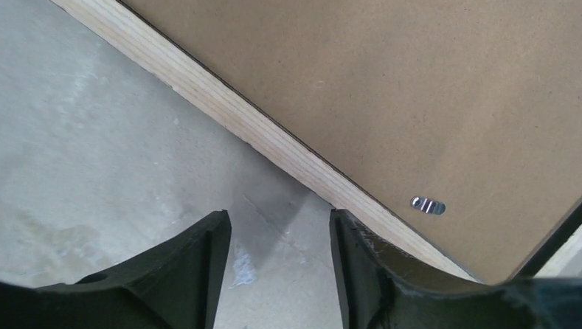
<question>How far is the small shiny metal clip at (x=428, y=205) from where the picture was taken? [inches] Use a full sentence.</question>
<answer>Relative to the camera, the small shiny metal clip at (x=428, y=205) sits at a depth of 6.9 inches.</answer>
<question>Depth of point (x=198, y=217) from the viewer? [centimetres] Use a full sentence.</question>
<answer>In this image, the depth of point (x=198, y=217) is roughly 16.5 centimetres.</answer>
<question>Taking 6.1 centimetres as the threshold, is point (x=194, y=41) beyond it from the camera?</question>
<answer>Yes.</answer>
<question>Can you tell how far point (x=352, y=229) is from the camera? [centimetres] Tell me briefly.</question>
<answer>The depth of point (x=352, y=229) is 11.6 centimetres.</answer>
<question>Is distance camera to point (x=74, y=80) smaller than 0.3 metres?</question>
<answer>Yes.</answer>
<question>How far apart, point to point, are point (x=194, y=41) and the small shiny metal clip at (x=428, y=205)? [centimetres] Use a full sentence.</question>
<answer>The distance separating point (x=194, y=41) and the small shiny metal clip at (x=428, y=205) is roughly 14.6 centimetres.</answer>
